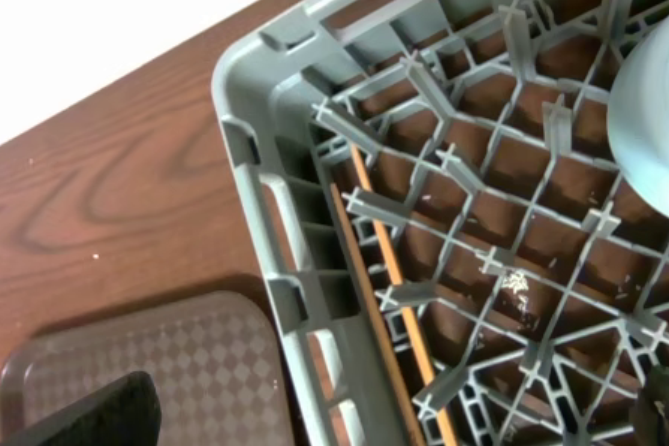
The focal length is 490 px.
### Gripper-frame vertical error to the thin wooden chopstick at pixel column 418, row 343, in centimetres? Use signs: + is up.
-11.5

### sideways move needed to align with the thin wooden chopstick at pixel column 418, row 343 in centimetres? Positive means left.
-1.7

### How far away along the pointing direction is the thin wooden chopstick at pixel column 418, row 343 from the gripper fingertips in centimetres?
17.4

